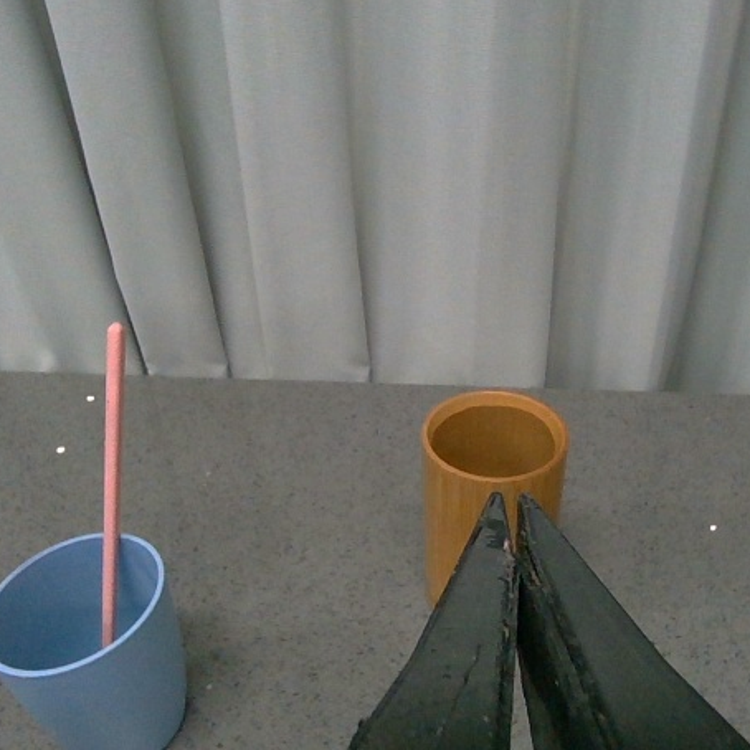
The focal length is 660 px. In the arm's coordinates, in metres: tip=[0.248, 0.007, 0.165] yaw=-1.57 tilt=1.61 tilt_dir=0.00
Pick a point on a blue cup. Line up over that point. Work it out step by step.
Blue cup: pixel (80, 643)
Where the gripper would land: below the picture
Error right in the picture ≈ -0.198 m
Error up in the picture ≈ 0.148 m
Picture right, in the arm's axes = (cos(yaw), sin(yaw)) = (cos(-1.57), sin(-1.57)) = (0.001, -1.000)
Picture up, in the arm's axes = (-sin(yaw), cos(yaw)) = (1.000, 0.001)
Move = error right × picture right + error up × picture up = -0.198 × (0.001, -1.000) + 0.148 × (1.000, 0.001) = (0.148, 0.198) m
Target = tip + move = (0.248, 0.007) + (0.148, 0.198) = (0.396, 0.205) m
Distance to move = √(0.148² + 0.198²) = 0.247 m
Lined up before moving (within 0.02 m)? 0.247 ≥ 0.02, so no
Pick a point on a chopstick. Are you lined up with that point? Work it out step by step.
Chopstick: pixel (111, 471)
Where the gripper would land: below the picture
Error right in the picture ≈ -0.151 m
Error up in the picture ≈ 0.146 m
Picture right, in the arm's axes = (cos(yaw), sin(yaw)) = (cos(-1.57), sin(-1.57)) = (0.001, -1.000)
Picture up, in the arm's axes = (-sin(yaw), cos(yaw)) = (1.000, 0.001)
Move = error right × picture right + error up × picture up = -0.151 × (0.001, -1.000) + 0.146 × (1.000, 0.001) = (0.146, 0.151) m
Target = tip + move = (0.248, 0.007) + (0.146, 0.151) = (0.394, 0.158) m
Distance to move = √(0.146² + 0.151²) = 0.210 m
Lined up (within 0.02 m)? 0.210 ≥ 0.02, so no
